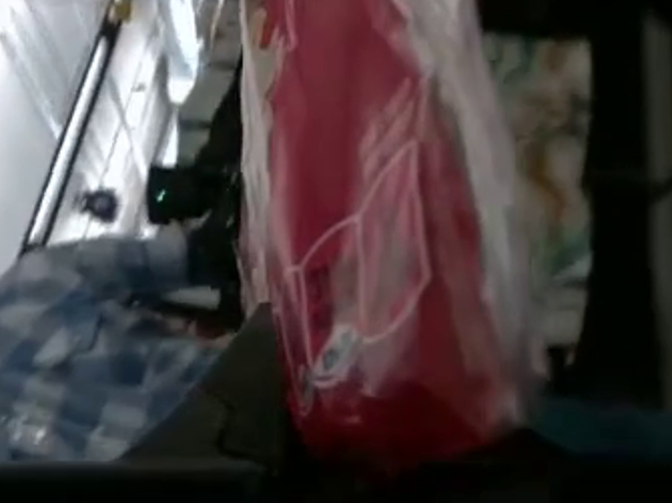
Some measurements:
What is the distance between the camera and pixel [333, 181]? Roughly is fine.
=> 78 millimeters
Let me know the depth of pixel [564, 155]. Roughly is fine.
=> 2417 millimeters
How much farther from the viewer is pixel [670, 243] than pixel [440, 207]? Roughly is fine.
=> 2256 millimeters
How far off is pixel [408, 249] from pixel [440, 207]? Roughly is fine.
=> 5 millimeters
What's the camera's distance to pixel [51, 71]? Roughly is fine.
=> 3394 millimeters
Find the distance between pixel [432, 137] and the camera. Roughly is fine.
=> 70 millimeters
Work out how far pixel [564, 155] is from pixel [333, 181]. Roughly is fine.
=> 2489 millimeters
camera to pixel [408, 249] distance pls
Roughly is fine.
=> 68 millimeters
